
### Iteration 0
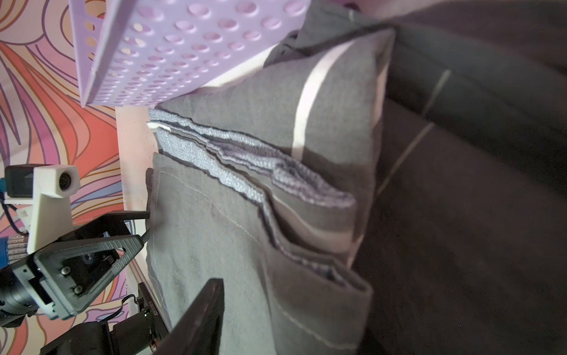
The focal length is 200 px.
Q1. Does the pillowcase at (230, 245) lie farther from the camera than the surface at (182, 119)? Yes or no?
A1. No

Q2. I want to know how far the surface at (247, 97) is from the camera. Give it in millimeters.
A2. Approx. 102 mm


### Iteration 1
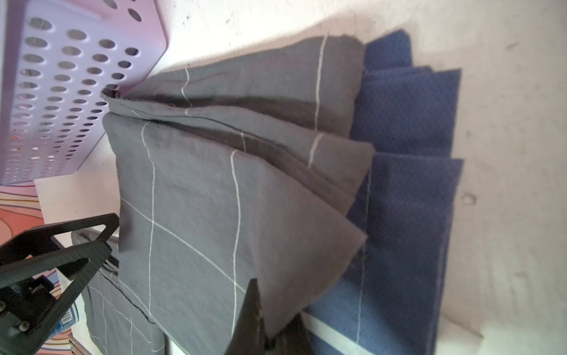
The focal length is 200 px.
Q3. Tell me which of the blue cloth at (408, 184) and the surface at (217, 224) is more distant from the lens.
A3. The surface at (217, 224)

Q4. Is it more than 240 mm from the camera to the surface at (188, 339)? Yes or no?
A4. No


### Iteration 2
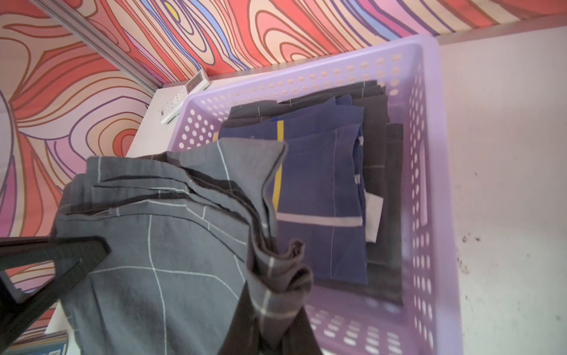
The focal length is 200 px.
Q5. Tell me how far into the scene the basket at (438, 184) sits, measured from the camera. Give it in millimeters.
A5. Approx. 141 mm

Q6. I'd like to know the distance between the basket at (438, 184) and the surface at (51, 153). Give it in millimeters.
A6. Approx. 712 mm

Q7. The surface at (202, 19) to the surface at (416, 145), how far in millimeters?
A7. Approx. 413 mm


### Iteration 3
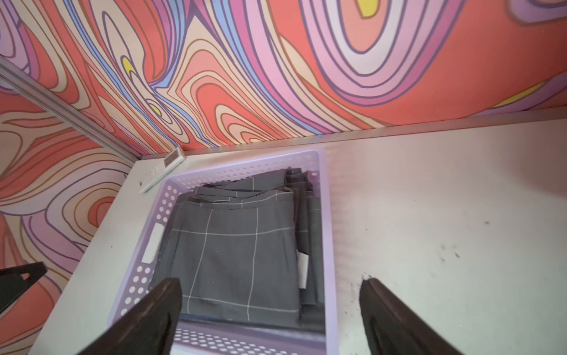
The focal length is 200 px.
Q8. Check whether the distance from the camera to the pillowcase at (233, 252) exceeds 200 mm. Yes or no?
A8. Yes

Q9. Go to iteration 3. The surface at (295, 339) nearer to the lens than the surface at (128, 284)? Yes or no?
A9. Yes


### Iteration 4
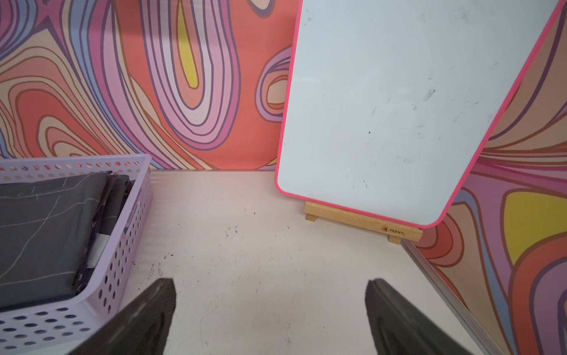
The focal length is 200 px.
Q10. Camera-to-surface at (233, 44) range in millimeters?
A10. Approx. 409 mm

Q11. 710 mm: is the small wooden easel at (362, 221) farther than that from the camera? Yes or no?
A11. No

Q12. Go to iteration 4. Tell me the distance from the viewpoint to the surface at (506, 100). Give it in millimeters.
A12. Approx. 256 mm

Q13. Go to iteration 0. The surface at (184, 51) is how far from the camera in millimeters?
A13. Approx. 111 mm

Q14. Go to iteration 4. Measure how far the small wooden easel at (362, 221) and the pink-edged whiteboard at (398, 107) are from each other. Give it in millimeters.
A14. Approx. 178 mm

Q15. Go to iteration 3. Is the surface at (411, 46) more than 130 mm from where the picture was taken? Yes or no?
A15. Yes

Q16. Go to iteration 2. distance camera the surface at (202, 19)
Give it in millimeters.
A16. Approx. 373 mm

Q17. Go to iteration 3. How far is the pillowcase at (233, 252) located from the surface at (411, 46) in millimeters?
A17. Approx. 386 mm

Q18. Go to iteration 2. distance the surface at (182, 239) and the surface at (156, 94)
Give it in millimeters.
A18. Approx. 578 mm

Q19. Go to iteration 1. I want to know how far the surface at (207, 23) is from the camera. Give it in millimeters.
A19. Approx. 133 mm

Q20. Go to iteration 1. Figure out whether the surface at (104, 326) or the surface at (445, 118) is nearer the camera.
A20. The surface at (445, 118)

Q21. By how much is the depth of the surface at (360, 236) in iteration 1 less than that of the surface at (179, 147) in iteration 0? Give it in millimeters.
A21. 110 mm

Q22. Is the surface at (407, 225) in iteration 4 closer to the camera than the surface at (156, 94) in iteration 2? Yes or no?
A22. Yes

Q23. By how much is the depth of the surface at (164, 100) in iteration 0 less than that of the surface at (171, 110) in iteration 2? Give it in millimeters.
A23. 264 mm

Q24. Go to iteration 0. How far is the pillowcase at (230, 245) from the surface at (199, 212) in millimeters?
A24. Approx. 49 mm

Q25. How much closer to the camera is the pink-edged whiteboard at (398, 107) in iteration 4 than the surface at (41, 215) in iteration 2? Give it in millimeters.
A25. 173 mm

